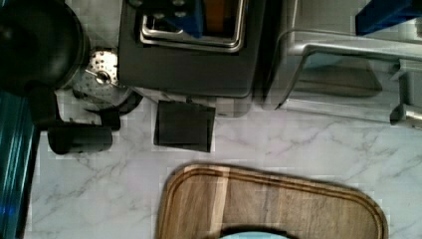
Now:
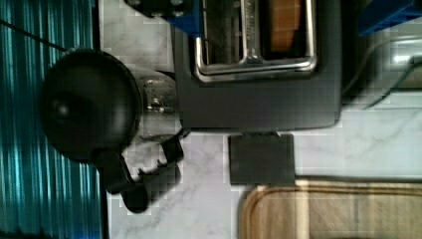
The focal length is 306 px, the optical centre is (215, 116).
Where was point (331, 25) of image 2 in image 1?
[256, 15]
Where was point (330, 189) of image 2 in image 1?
[248, 178]
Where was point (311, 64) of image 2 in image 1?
[236, 46]
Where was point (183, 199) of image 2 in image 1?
[112, 172]
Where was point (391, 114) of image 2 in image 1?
[309, 121]
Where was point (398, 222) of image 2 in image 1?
[301, 216]
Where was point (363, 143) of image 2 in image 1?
[282, 143]
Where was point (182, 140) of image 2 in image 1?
[122, 116]
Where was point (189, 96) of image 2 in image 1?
[129, 52]
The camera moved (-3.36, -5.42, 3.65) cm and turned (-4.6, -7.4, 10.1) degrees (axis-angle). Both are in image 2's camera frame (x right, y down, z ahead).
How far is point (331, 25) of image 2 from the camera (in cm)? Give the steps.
In image 1: (256, 15)
Lens distortion: small
With the camera's turn undone = (256, 15) rotated by (4.6, 7.4, -10.1) degrees = (277, -25)
Disparity in x = 277 − 331 = -54 px
Pixels from centre = 277 − 215 = 62 px
Depth = (focal length × move right − pixels from centre × move ahead) ÷ disparity = (306 × (-3.36) − 62 × 3.65) ÷ (-54) = (-1028.16 − 226.3) ÷ (-54) = -1254.46 ÷ (-54) = 23.2 cm
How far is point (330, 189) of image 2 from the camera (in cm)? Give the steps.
In image 1: (248, 178)
Lens distortion: small
With the camera's turn undone = (248, 178) rotated by (4.6, 7.4, -10.1) degrees = (296, 144)
Disparity in y = 144 − 189 = -45 px
Pixels from centre = 144 − 116 = 28 px
Depth = (focal length × move down − pixels from centre × move ahead) ÷ disparity = (306 × (-5.42) − 28 × 3.65) ÷ (-45) = (-1658.52 − 102.2) ÷ (-45) = -1760.72 ÷ (-45) = 39.1 cm
